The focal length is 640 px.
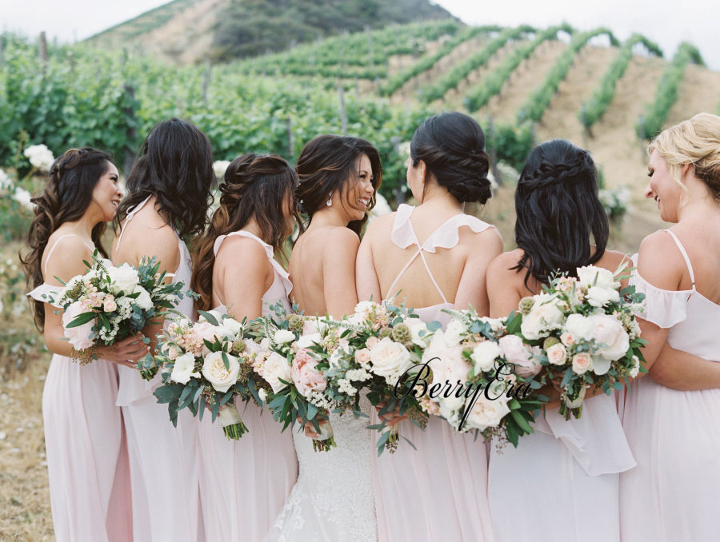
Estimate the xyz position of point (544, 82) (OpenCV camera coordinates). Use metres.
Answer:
(9.87, -10.08, 34.19)

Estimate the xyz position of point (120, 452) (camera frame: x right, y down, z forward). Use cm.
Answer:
(-134, 102, 358)

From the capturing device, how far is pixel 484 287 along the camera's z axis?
2.82 meters

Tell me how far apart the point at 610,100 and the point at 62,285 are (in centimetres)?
3416

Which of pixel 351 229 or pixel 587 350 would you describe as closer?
pixel 587 350

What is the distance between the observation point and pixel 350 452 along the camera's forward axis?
3.07m

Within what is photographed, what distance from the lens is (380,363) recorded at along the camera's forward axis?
2.42m

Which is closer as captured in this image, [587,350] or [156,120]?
[587,350]

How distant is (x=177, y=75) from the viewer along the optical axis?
65.2ft

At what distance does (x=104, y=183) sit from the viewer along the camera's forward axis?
368 centimetres

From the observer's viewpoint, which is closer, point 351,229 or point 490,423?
point 490,423

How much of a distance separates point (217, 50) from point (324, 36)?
35.7ft

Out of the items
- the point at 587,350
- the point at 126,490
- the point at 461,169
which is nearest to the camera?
the point at 587,350

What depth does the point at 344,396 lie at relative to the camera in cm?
264

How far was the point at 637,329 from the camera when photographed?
2391 mm

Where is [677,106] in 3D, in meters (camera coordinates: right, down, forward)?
(16.38, -8.49, 33.00)

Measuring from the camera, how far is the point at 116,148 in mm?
9094

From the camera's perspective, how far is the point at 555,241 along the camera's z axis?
271cm

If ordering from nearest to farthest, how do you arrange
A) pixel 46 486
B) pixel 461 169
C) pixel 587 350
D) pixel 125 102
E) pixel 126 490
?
pixel 587 350, pixel 461 169, pixel 126 490, pixel 46 486, pixel 125 102

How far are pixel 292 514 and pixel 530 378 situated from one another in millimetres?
1437

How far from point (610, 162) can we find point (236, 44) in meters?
39.2

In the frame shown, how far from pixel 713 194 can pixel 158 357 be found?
2.48 metres

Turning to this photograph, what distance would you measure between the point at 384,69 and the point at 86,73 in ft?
102
